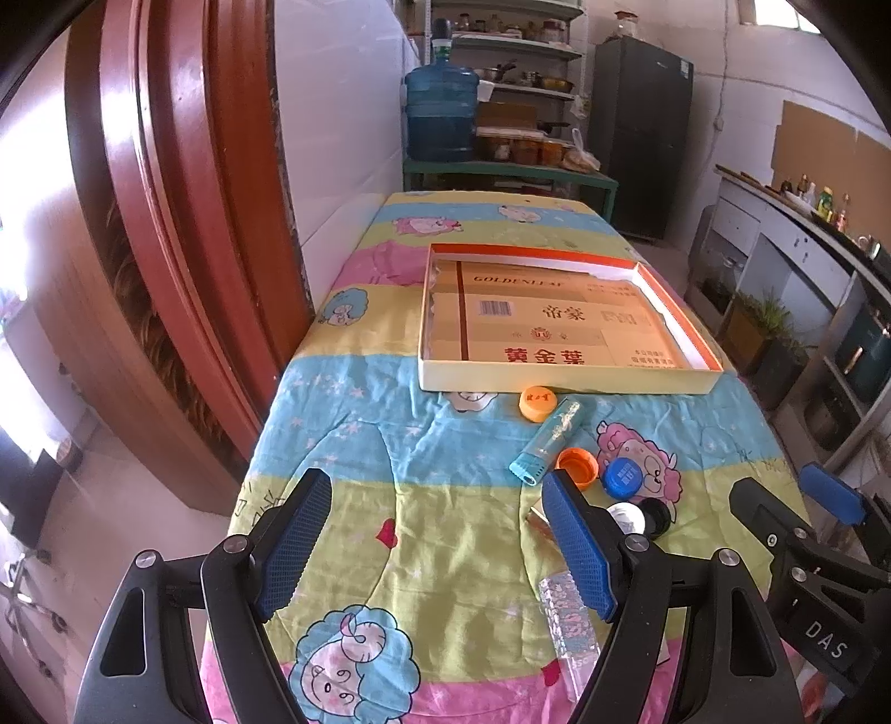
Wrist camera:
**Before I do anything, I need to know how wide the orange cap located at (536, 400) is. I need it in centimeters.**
My estimate is 2.7 centimeters.

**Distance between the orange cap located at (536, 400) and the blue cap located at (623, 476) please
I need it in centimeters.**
About 8.9 centimeters.

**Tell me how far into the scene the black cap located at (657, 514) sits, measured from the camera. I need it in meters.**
0.187 meters from the camera.

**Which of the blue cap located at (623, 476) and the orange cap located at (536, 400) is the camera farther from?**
The orange cap sits farther back.

